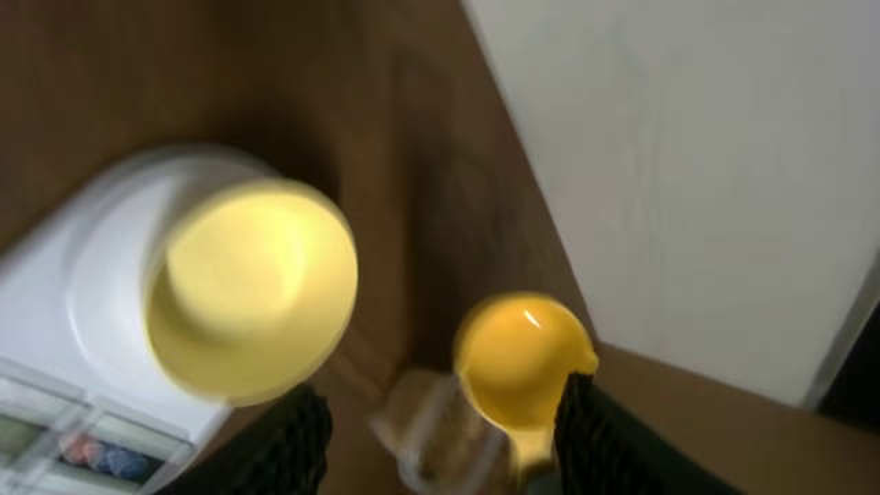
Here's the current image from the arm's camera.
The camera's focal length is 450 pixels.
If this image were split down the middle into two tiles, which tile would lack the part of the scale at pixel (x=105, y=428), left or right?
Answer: right
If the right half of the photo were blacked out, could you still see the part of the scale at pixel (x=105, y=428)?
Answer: yes
